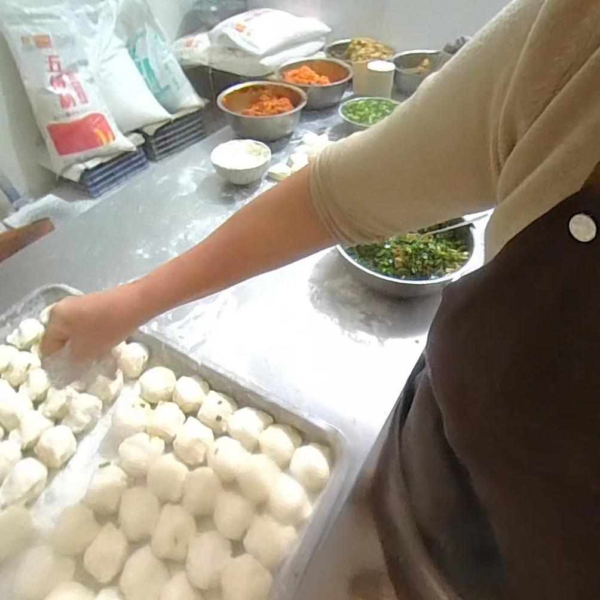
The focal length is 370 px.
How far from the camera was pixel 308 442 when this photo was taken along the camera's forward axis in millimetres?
473

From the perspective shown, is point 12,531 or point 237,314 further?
point 237,314

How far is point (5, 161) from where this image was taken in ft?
6.065

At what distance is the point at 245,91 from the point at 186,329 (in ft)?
2.741

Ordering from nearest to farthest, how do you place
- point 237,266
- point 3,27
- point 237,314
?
point 237,266
point 237,314
point 3,27

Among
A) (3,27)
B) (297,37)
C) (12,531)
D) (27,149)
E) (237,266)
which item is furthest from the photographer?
(297,37)

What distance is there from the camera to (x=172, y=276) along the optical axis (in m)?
0.358

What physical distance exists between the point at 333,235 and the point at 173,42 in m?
2.552

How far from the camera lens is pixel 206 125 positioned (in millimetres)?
2307

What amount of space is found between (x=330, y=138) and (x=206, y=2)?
1895 mm

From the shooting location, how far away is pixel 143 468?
0.457 meters

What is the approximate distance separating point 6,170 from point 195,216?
5.493ft

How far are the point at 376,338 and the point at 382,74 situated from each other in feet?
2.938

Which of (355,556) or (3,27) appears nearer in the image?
(355,556)

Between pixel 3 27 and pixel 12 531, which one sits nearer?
pixel 12 531

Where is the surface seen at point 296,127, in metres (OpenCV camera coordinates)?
(-0.009, -0.497, 1.067)

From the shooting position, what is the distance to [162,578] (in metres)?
0.397

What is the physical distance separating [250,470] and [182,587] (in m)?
0.128

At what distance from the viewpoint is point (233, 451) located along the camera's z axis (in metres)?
0.464

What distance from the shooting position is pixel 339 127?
42.63 inches

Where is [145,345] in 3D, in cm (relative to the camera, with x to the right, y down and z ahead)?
(-23.6, 7.0, 56.5)

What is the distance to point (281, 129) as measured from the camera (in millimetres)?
1093

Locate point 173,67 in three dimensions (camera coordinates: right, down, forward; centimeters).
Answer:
(-72.3, -133.2, 211.8)
